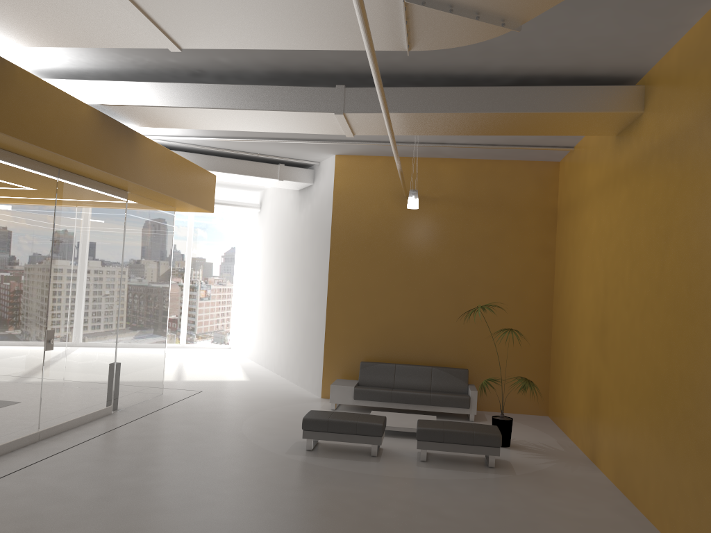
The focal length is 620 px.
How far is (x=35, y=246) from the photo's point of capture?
23.3 feet

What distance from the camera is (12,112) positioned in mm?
5870

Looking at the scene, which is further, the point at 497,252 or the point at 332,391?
the point at 497,252

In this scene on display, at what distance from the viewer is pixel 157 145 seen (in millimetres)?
8964

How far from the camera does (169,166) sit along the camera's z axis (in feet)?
30.8

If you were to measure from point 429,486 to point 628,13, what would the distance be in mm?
4891

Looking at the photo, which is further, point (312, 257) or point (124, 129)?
point (312, 257)

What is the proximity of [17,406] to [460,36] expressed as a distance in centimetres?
612

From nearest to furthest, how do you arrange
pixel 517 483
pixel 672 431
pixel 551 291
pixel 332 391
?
pixel 672 431 < pixel 517 483 < pixel 332 391 < pixel 551 291

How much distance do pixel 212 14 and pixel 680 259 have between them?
4452 mm

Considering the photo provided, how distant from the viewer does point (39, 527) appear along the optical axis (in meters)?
4.87

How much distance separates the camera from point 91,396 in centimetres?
849

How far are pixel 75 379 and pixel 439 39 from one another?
6271 millimetres

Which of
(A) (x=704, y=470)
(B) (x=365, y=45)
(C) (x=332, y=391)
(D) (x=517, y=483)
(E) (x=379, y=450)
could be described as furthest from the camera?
(C) (x=332, y=391)

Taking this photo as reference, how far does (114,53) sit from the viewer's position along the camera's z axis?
22.5 feet

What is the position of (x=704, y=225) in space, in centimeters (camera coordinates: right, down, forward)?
(282, -33, 497)

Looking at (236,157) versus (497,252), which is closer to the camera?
(497,252)

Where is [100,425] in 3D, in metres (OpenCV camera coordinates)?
(-3.43, 2.14, 8.27)

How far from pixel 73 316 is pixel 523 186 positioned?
299 inches

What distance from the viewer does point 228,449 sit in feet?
24.5

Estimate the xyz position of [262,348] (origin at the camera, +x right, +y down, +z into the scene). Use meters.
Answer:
(-2.32, 2.03, 15.31)

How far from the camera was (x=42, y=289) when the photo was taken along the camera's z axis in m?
7.28

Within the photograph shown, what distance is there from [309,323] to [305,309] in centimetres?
37
